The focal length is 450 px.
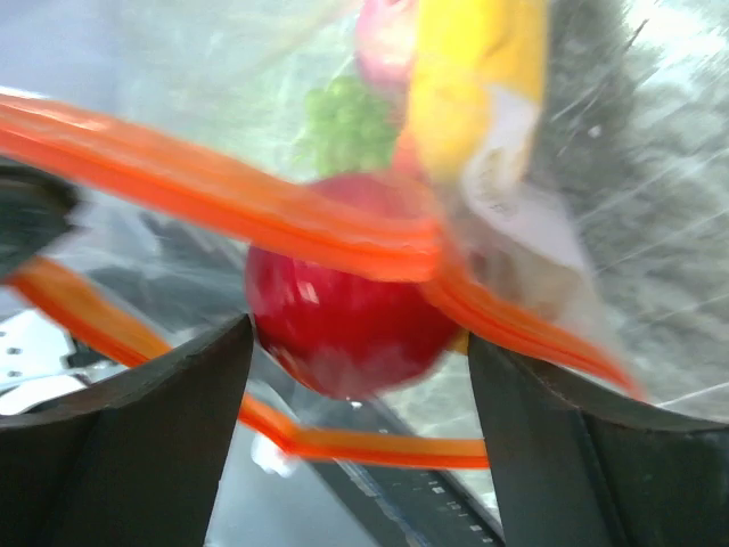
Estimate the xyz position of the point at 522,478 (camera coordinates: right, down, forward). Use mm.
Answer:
(31, 43, 93)

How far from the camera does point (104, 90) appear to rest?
56.4 cm

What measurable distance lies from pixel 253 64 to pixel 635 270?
0.329 metres

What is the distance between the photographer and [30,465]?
0.055 metres

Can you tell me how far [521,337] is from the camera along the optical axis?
0.116m

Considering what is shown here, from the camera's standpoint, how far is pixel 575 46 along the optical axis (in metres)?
0.222

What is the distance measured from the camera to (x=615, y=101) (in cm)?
21.7

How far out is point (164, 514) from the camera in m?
0.089

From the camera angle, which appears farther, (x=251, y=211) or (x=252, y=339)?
(x=252, y=339)

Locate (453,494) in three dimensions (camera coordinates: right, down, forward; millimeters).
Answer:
(63, 174, 348)

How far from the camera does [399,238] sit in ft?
0.351

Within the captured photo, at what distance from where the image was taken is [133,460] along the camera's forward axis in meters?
0.077

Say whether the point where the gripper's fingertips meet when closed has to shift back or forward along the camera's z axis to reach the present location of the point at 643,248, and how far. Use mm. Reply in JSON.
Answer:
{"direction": "forward", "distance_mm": 76}

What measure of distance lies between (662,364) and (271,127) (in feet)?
1.081

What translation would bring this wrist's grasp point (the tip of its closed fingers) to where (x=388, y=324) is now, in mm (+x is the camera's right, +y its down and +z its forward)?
(9, -4, -29)

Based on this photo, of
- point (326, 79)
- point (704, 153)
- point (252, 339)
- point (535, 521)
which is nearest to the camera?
point (535, 521)

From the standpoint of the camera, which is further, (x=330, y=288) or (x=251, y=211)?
(x=330, y=288)

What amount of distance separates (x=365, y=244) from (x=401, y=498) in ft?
1.147

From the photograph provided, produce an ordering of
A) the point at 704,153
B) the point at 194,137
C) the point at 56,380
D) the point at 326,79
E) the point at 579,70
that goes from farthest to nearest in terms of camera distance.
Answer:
the point at 194,137, the point at 56,380, the point at 326,79, the point at 579,70, the point at 704,153

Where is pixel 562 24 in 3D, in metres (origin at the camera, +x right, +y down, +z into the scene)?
(0.095, -0.124, 0.223)

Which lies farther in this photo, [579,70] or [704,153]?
[579,70]

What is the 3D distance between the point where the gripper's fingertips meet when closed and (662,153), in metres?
0.172

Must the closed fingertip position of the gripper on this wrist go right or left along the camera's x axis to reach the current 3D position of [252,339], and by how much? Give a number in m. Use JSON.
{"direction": "left", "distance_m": 0.035}

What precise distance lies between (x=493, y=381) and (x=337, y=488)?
378mm

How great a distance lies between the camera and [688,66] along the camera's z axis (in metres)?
0.196

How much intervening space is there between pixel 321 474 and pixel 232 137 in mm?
342

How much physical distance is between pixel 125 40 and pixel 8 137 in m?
0.529
